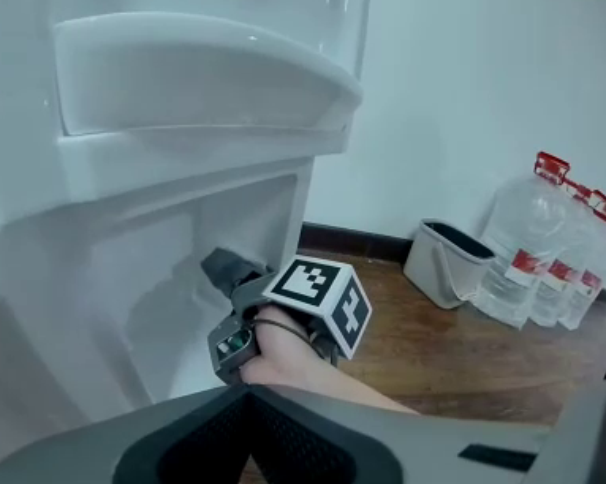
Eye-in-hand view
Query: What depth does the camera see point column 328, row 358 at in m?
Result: 0.211 meters from the camera.
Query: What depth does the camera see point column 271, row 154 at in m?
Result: 0.141 meters from the camera.
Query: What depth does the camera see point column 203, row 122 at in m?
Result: 0.089 meters from the camera.
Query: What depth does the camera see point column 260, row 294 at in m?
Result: 0.227 meters from the camera.
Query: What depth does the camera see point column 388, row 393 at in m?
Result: 0.432 meters from the camera.
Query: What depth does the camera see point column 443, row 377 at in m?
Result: 0.482 meters from the camera.
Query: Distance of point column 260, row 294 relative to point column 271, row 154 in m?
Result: Around 0.138 meters.
